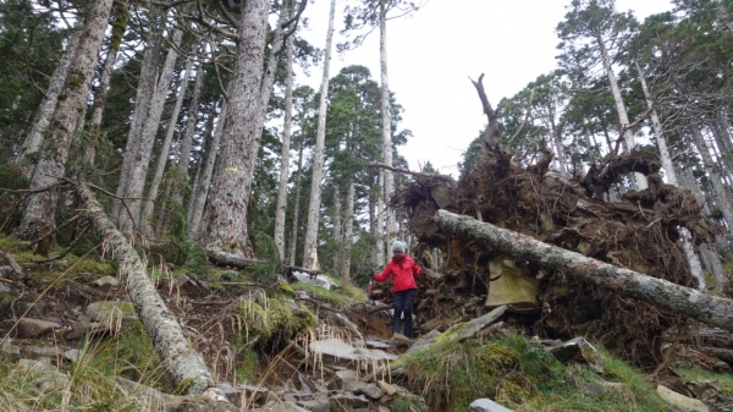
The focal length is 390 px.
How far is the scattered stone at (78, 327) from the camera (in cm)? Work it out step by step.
Endpoints: (67, 339), (88, 317)
Physical span ≈ 26.8 cm
Span in pixels = sqrt((88 - 67)^2 + (339 - 317)^2) = 30 px
Depth = focal length * physical span / span in pixels = 390 * 26.8 / 30 = 348.4 cm
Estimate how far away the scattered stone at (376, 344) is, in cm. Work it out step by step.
Endpoints: (365, 343), (390, 346)
Physical span ≈ 33.0 cm
Span in pixels = sqrt((390 - 365)^2 + (346 - 343)^2) = 25 px
Depth = focal length * physical span / span in pixels = 390 * 33.0 / 25 = 514.8 cm
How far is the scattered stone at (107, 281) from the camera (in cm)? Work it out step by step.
Endpoints: (91, 282), (119, 281)
Physical span ≈ 32.1 cm
Span in pixels = sqrt((119 - 91)^2 + (282 - 281)^2) = 28 px
Depth = focal length * physical span / span in pixels = 390 * 32.1 / 28 = 447.1 cm
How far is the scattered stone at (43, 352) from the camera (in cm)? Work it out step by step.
Endpoints: (22, 350), (64, 352)
Physical span ≈ 30.5 cm
Span in pixels = sqrt((64 - 22)^2 + (352 - 350)^2) = 42 px
Depth = focal length * physical span / span in pixels = 390 * 30.5 / 42 = 283.2 cm
